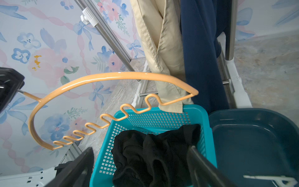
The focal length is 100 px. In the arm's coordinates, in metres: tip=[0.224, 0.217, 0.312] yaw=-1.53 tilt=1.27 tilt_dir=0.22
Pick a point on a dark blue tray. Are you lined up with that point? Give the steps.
Dark blue tray: at (250, 137)
Spot straight below the gripper: (199, 184)
Gap right in the picture ≈ 0.159 m
Gap up in the picture ≈ 0.086 m
Picture right, in the arm's axes = (cos(yaw), sin(yaw)) = (cos(-1.53), sin(-1.53)) = (0.041, -0.999)
Picture up, in the arm's axes = (-sin(yaw), cos(yaw)) = (0.999, 0.041)
Move = gap right × picture right + gap up × picture up = 0.159 × (0.041, -0.999) + 0.086 × (0.999, 0.041) = (0.092, -0.155) m
New position = tip + move = (0.224, 0.217) + (0.092, -0.155) = (0.316, 0.062) m
Distance to move = √(0.092² + (-0.155)²) = 0.180 m
Lined up (within 0.02 m)? 0.180 ≥ 0.02, so no
